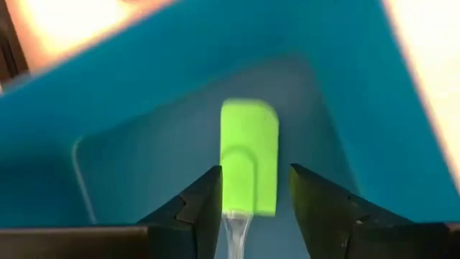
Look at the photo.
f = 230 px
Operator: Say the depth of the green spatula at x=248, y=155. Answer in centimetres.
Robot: 12.7cm.
